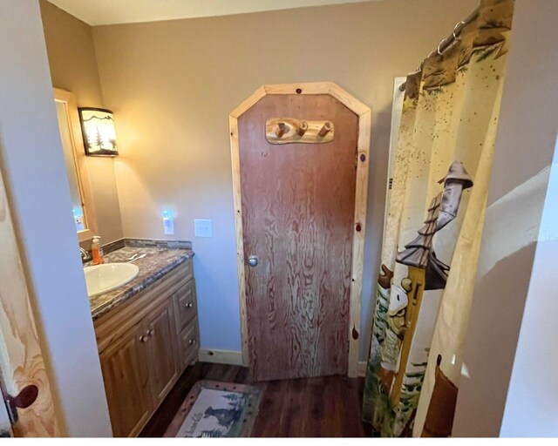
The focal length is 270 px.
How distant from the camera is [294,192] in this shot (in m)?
1.74

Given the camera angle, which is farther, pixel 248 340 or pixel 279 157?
pixel 248 340

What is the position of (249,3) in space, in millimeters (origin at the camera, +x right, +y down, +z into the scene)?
(-169, -1265, 1542)

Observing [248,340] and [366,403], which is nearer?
[366,403]

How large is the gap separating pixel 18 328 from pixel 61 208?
0.29m

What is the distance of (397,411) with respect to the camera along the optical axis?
1157 millimetres

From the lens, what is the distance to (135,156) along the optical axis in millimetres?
1909

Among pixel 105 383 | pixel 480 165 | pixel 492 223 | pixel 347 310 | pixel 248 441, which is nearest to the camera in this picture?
pixel 248 441

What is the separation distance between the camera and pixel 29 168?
614 mm

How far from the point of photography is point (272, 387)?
1.94 m

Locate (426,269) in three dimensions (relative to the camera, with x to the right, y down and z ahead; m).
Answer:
(0.50, 0.16, 0.90)

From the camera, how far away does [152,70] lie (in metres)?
1.77

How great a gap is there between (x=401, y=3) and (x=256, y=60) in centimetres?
88

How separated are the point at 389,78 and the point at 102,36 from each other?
1866mm

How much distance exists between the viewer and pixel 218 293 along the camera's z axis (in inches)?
80.4

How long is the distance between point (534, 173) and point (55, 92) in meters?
2.09

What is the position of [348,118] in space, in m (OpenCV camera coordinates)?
(0.42, -0.64, 1.63)

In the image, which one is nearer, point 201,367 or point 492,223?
point 492,223

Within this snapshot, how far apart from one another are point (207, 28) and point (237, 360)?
235 cm

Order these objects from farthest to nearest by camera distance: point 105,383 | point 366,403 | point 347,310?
point 347,310, point 366,403, point 105,383

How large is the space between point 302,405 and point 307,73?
213 cm

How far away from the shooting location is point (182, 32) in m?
1.69

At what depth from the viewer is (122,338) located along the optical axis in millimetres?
1355
